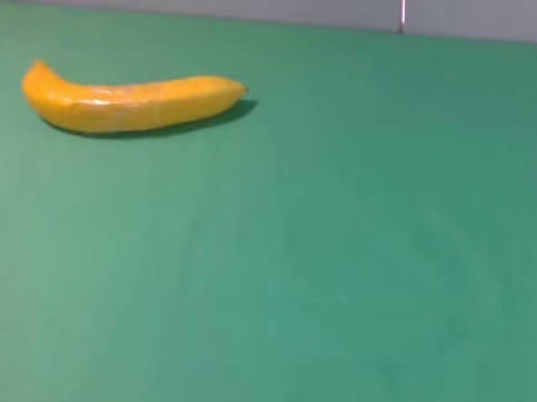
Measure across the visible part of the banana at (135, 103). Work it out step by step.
Real size ~ 16.1 cm
Edges: (25, 93), (223, 111)
Size in pixels = sqrt((223 - 25)**2 + (111 - 93)**2) = 199 px
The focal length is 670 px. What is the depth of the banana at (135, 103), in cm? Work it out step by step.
Depth = focal length * real size / size in pixels = 670 * 16.1 / 199 = 54.2 cm
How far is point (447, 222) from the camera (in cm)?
49.0
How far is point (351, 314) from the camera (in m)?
0.436
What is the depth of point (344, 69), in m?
0.625
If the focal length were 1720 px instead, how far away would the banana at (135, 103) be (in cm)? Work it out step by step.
Depth = focal length * real size / size in pixels = 1720 * 16.1 / 199 = 139.2 cm
